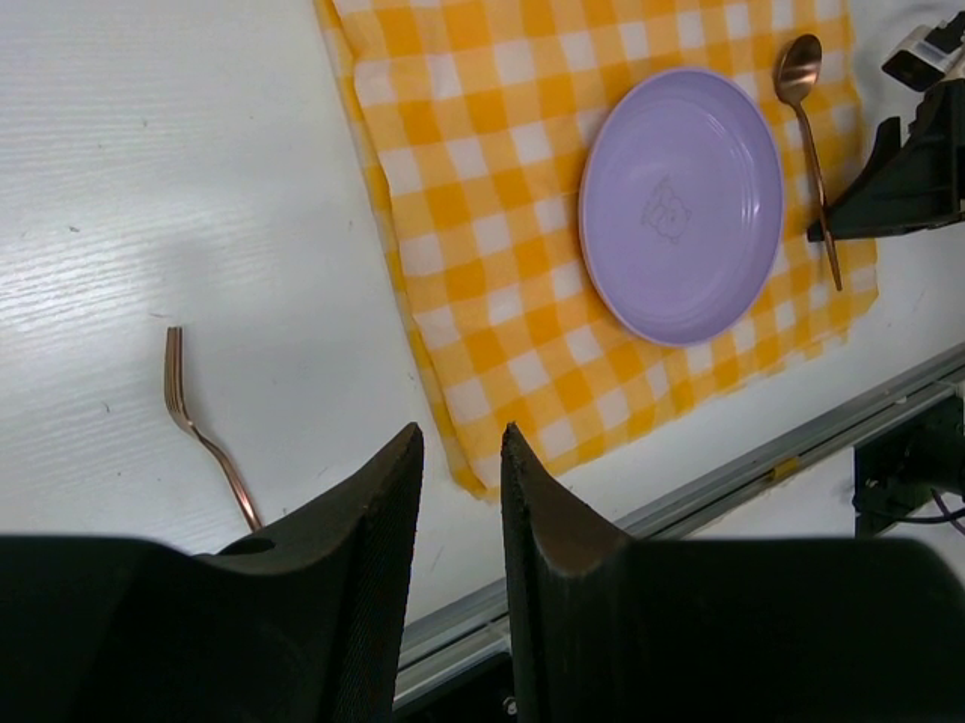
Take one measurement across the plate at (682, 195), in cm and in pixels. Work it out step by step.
True span ≈ 19.9 cm
Edge pixels: (681, 70), (681, 345)
Apparent span = 345 − 70 = 275 px
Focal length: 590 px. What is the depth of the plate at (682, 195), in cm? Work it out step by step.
Depth = focal length × true span / apparent span = 590 × 19.9 / 275 = 42.7 cm
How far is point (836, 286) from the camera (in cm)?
54.7
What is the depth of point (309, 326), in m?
0.352
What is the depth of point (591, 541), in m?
0.078
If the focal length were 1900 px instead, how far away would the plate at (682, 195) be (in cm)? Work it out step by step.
Depth = focal length × true span / apparent span = 1900 × 19.9 / 275 = 137.5 cm
